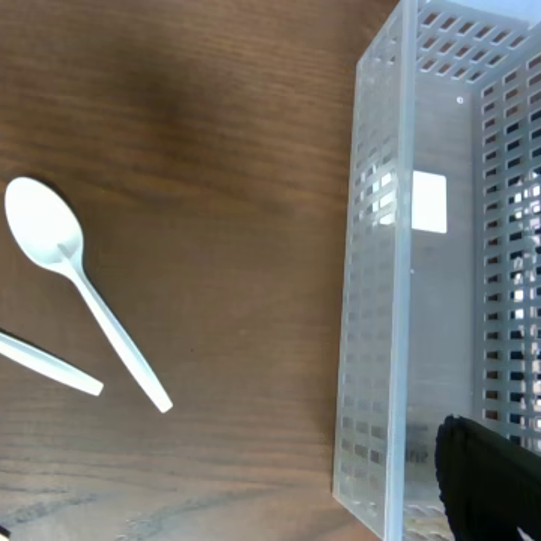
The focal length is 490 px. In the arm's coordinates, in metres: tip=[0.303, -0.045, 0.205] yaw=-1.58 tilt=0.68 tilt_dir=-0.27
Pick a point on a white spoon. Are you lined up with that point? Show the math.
White spoon: at (45, 227)
Spot straight below the gripper: (128, 391)
Gap right in the image ≈ -0.055 m
Gap up in the image ≈ 0.099 m
Image right, in the arm's axes = (cos(yaw), sin(yaw)) = (cos(-1.58), sin(-1.58)) = (-0.009, -1.000)
Image up, in the arm's axes = (-sin(yaw), cos(yaw)) = (1.000, -0.009)
Move = gap right × image right + gap up × image up = -0.055 × (-0.009, -1.000) + 0.099 × (1.000, -0.009) = (0.099, 0.054) m
Target = tip + move = (0.303, -0.045) + (0.099, 0.054) = (0.402, 0.009) m
Distance to move = √(0.099² + 0.054²) = 0.113 m
Lined up (within 0.02 m)? 0.113 ≥ 0.02, so no
